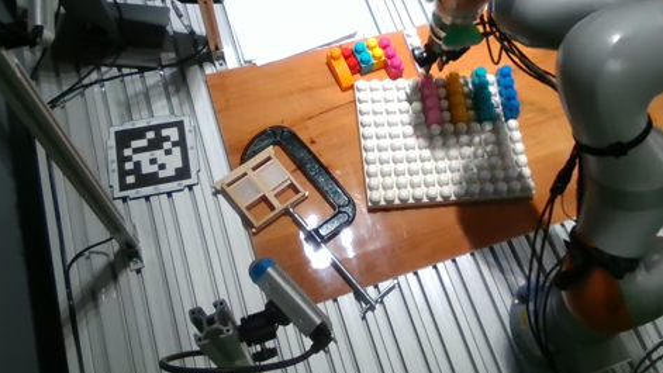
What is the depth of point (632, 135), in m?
0.83
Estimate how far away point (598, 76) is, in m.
0.79
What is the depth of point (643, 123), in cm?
83.3
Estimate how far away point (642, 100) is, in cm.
81.0
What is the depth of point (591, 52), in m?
0.79
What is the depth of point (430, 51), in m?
1.37
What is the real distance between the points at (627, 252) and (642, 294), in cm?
7.8
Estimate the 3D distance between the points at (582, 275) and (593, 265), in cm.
2.5
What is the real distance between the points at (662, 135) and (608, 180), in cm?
9.3
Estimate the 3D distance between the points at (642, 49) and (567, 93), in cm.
10.4
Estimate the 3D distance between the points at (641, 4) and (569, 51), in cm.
11.0
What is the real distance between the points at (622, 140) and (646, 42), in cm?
12.9
